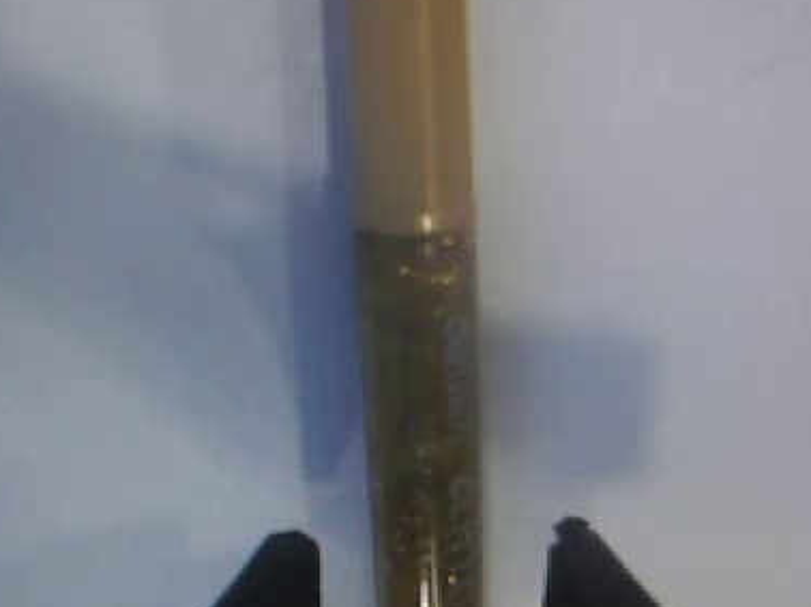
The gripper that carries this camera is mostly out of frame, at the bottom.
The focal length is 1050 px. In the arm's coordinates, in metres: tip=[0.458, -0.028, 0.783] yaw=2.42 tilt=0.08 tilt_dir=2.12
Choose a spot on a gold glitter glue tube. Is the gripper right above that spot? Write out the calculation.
Gold glitter glue tube: pixel (415, 342)
Where the gripper would land: (427, 548)
Offset right in the picture ≈ -0.002 m
Offset up in the picture ≈ 0.028 m
Picture right, in the arm's axes = (cos(yaw), sin(yaw)) = (cos(2.42), sin(2.42)) = (-0.751, 0.661)
Picture up, in the arm's axes = (-sin(yaw), cos(yaw)) = (-0.661, -0.751)
Move = offset right × picture right + offset up × picture up = -0.002 × (-0.751, 0.661) + 0.028 × (-0.661, -0.751) = (-0.017, -0.022) m
Goal = tip + move = (0.458, -0.028) + (-0.017, -0.022) = (0.441, -0.050) m
Length of the move = √((-0.017)² + (-0.022)²) = 0.028 m
Lined up (within 0.02 m)? 0.028 ≥ 0.02, so no
